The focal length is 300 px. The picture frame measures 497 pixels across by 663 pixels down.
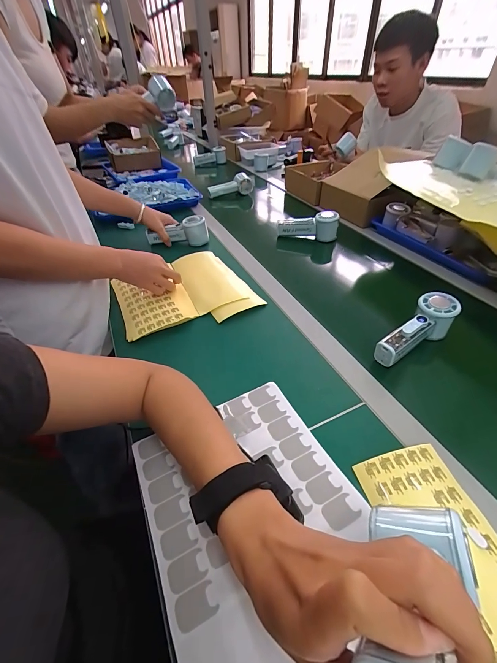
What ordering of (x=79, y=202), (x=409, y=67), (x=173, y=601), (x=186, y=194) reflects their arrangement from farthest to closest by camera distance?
(x=409, y=67)
(x=186, y=194)
(x=79, y=202)
(x=173, y=601)

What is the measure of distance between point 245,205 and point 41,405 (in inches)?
37.52

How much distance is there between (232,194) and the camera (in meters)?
1.008

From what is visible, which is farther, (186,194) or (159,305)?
(186,194)

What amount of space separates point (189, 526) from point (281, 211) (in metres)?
1.064

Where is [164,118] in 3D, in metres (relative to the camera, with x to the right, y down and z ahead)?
(-0.551, -1.402, 1.958)

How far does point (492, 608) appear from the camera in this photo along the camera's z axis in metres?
0.247

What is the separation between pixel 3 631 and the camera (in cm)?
18.6

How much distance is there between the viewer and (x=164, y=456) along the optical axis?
347 mm

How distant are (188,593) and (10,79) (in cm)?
66.3

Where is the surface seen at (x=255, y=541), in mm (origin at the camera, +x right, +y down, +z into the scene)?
(5, 144, 204)

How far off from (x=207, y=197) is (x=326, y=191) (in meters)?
0.389

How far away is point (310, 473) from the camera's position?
320 mm

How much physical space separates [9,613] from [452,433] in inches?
28.13

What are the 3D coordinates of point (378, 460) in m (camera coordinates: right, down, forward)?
(0.147, 0.145, 0.336)

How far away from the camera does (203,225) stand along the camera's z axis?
0.733 m

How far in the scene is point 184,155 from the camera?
172.2 centimetres

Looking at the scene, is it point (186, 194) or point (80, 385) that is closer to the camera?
point (80, 385)

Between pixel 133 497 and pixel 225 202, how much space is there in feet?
2.941

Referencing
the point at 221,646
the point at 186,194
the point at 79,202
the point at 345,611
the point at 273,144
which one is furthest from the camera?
the point at 273,144

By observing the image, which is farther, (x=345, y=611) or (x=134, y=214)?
(x=134, y=214)

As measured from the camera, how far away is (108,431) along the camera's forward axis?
0.656 m

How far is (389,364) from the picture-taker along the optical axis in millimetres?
442
